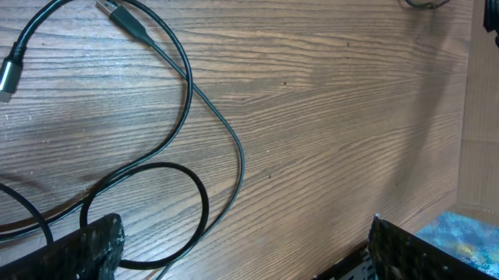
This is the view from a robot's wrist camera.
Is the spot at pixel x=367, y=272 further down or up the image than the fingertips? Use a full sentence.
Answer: In the image, the spot at pixel x=367, y=272 appears further down.
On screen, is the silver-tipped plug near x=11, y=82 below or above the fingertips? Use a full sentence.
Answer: In the shot, the silver-tipped plug near x=11, y=82 is above the fingertips.
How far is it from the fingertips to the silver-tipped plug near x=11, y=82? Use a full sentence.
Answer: Distance from the claw tips to the silver-tipped plug near x=11, y=82 is estimated at 8.0 in.
